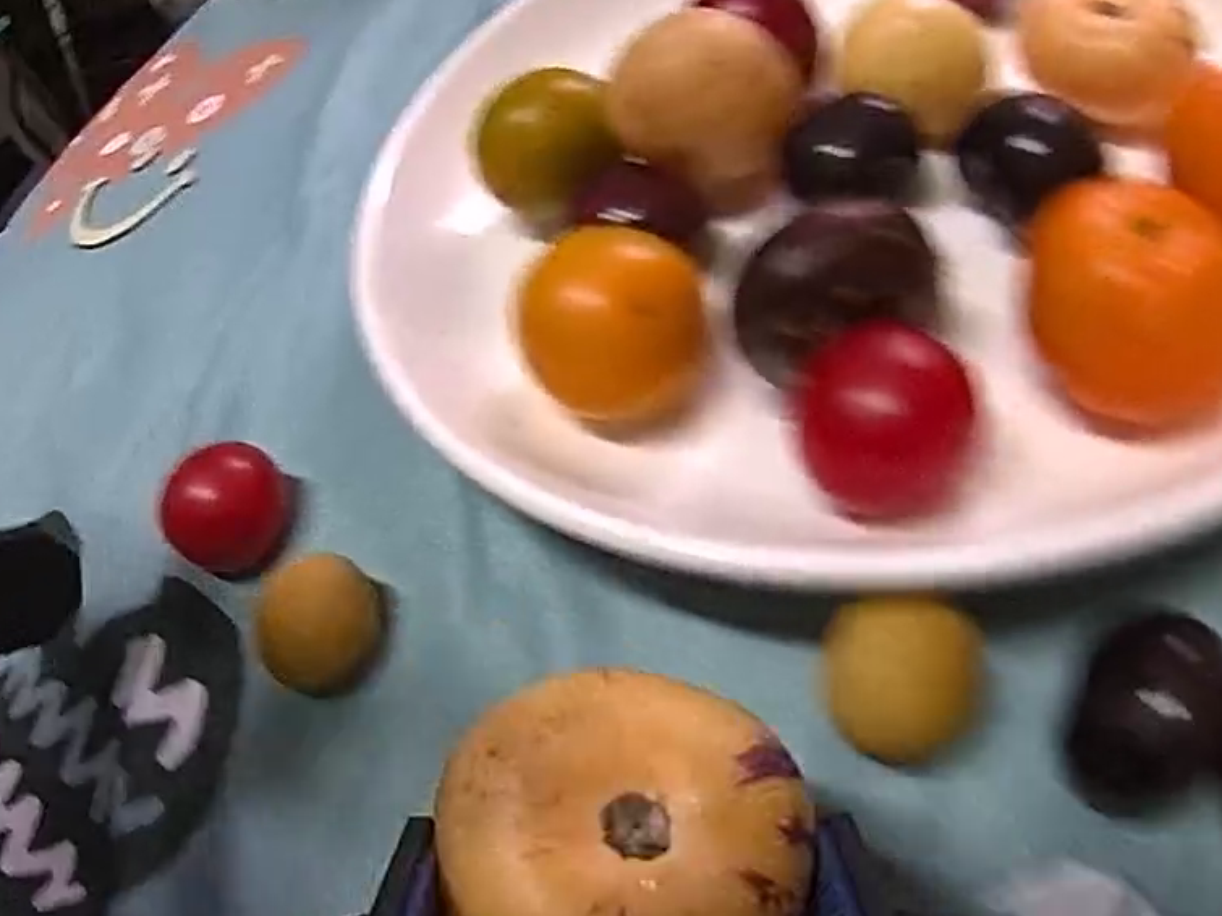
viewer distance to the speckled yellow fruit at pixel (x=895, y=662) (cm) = 14.2
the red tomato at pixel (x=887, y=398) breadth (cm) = 2.9
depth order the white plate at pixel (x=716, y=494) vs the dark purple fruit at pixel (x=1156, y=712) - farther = white plate
